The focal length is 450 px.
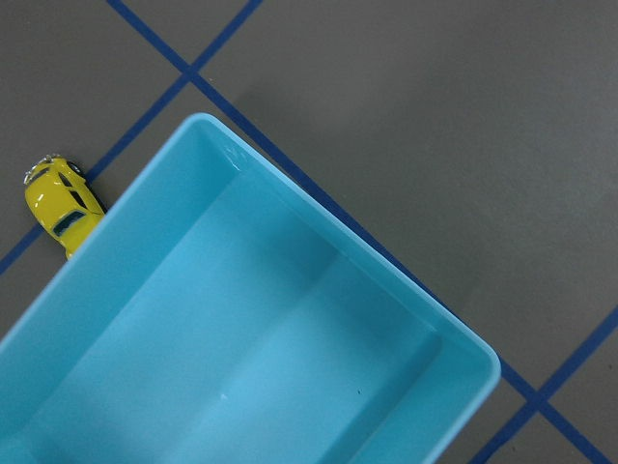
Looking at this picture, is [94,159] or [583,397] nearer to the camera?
[583,397]

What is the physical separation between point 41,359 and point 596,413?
41.0 centimetres

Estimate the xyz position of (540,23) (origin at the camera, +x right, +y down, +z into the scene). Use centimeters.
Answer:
(19.0, -17.0, 36.5)

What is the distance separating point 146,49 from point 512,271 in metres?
0.37

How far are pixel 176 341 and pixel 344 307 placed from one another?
14.3 cm

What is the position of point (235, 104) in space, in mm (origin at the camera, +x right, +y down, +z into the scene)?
(-65, -111, 393)

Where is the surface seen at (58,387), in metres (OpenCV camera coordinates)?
(-0.214, 0.134, 0.379)

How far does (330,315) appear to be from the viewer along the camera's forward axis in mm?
356

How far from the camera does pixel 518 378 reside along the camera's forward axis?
1.098ft

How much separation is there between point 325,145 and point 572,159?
195 millimetres

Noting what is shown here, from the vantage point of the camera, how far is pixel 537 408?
0.33 meters

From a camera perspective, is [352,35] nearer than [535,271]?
No

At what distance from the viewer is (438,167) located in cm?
36.2

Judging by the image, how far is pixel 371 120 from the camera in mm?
374

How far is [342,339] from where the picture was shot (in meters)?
0.35

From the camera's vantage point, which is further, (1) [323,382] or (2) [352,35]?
(2) [352,35]

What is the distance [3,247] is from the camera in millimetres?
408

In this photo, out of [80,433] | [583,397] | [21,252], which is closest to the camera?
[583,397]

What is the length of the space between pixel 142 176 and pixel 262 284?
132 millimetres

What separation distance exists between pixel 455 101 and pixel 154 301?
301 mm

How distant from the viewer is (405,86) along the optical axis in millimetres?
374

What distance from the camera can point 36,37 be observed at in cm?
43.3

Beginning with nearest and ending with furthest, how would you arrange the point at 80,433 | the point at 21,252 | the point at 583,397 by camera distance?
the point at 583,397 → the point at 80,433 → the point at 21,252
